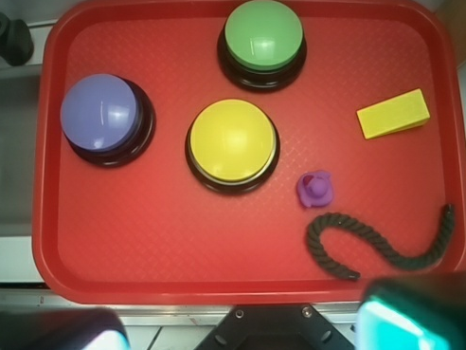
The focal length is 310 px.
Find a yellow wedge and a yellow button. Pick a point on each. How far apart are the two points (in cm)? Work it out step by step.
Yellow wedge: pixel (394, 113), depth ≈ 29.4 cm
Yellow button: pixel (233, 140), depth ≈ 26.8 cm
Offset across the image ≈ 15.7 cm
Depth offset = 29.4 - 26.8 = 2.6 cm
Distance = √(offset across the image² + depth offset²) = √(15.7² + 2.6²) = 15.9 cm
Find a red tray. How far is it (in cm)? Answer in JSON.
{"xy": [150, 258], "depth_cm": 29.1}
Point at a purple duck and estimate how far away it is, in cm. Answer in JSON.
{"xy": [314, 188], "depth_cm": 27.6}
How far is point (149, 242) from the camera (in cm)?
29.2
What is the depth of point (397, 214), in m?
0.301
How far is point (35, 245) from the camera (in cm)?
27.7
